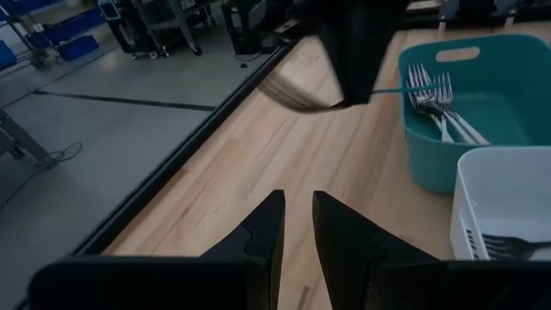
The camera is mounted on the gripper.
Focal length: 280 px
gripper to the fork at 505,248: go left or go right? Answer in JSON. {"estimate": "right"}
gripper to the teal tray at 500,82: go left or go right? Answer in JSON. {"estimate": "right"}
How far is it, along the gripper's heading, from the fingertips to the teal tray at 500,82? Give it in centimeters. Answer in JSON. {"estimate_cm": 28.1}
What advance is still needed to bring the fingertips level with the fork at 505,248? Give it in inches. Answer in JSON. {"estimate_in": 3.8}
